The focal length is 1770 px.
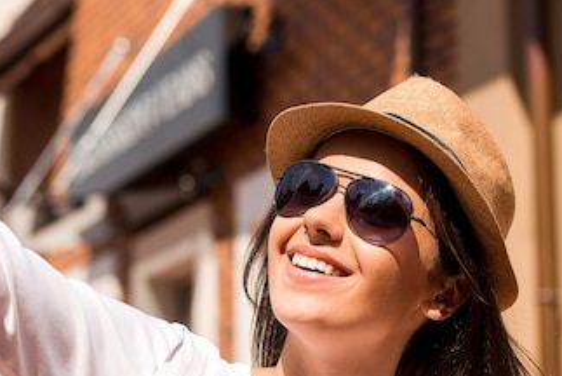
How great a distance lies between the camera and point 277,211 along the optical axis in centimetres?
301

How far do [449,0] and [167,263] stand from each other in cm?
334

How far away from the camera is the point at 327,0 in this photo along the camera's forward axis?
837 centimetres

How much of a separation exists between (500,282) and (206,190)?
245 inches

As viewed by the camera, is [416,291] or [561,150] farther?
[561,150]

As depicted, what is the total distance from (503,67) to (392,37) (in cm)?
106

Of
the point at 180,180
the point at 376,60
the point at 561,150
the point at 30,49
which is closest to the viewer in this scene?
the point at 561,150

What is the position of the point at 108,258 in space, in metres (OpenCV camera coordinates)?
(-1.08, 0.44, 11.11)

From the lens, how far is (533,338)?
639 cm

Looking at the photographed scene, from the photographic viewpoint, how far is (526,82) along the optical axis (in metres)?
6.74

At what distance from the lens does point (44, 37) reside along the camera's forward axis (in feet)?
41.2

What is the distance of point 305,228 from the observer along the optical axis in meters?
2.94

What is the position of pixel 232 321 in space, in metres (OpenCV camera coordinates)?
(-0.25, 0.68, 9.08)

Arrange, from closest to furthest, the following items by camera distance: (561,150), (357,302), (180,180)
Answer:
(357,302) → (561,150) → (180,180)

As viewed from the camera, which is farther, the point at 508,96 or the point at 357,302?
the point at 508,96

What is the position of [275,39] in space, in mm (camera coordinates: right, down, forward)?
(-26, -738, 8773)

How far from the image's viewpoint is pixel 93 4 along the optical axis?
38.3ft

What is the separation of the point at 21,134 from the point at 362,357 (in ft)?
36.5

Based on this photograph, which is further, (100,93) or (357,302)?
(100,93)

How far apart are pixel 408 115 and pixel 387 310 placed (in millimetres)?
372

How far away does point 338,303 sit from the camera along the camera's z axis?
2.85 metres

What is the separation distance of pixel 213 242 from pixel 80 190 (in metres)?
1.62

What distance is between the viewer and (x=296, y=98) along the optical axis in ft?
27.9
